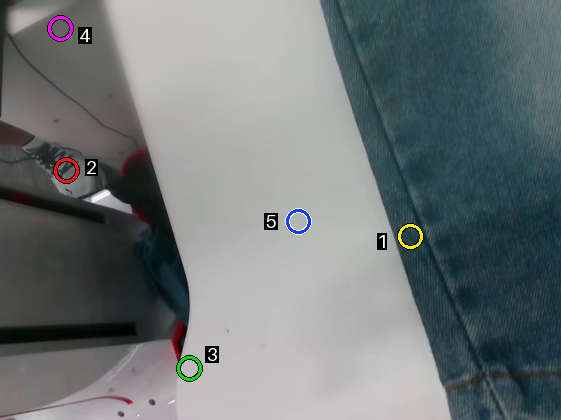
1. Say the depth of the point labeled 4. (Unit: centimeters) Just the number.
62.5
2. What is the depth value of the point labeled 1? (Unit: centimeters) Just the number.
21.1
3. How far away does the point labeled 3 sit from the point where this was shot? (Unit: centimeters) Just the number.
23.7
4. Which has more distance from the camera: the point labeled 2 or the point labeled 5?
point labeled 2
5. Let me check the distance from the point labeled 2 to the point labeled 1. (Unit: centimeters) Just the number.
77.1
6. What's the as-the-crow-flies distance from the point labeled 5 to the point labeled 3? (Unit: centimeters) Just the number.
8.1
